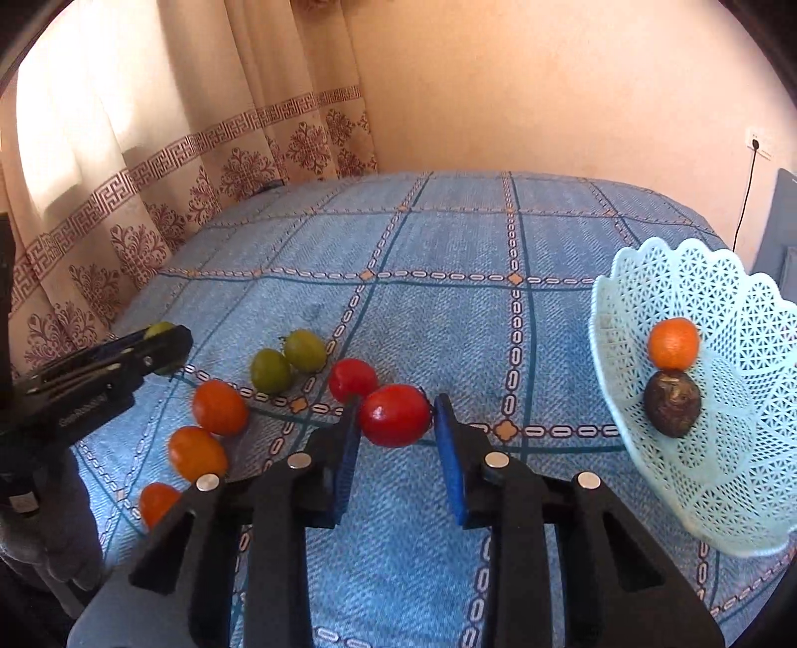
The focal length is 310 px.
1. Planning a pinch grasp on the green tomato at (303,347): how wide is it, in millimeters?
Maybe 31mm.
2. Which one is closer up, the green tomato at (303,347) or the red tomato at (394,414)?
The red tomato sits closer.
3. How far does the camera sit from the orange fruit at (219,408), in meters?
0.160m.
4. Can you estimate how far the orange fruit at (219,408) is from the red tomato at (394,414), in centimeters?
Roughly 12.0cm in a straight line.
